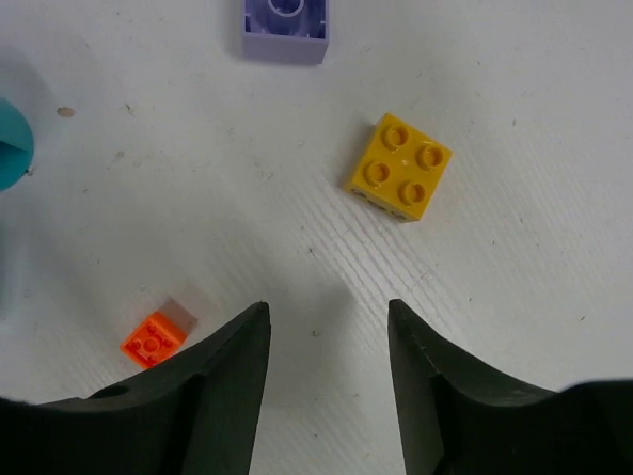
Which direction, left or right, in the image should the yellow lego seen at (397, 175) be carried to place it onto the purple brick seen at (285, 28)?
Left.

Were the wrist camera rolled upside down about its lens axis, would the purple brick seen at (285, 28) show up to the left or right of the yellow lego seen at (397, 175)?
Right.

